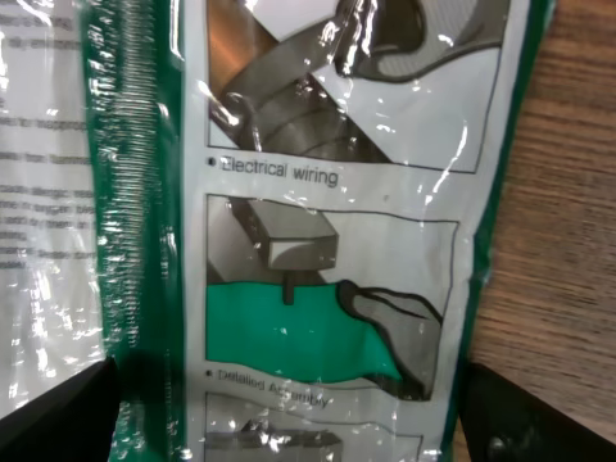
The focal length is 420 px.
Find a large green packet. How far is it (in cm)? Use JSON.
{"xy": [303, 121], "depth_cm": 7.7}
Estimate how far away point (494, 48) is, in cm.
7.4
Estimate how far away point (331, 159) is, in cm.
7.8
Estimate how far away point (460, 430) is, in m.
0.099
